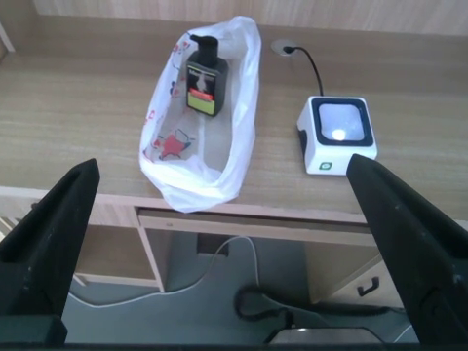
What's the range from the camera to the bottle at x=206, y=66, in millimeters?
499 millimeters.
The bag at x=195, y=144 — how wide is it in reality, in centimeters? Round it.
15 centimeters.
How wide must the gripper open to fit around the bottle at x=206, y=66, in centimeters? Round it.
6 centimeters.
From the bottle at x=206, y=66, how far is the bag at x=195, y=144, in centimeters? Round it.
12 centimeters.
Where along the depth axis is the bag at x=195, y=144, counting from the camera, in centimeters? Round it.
53 centimeters.
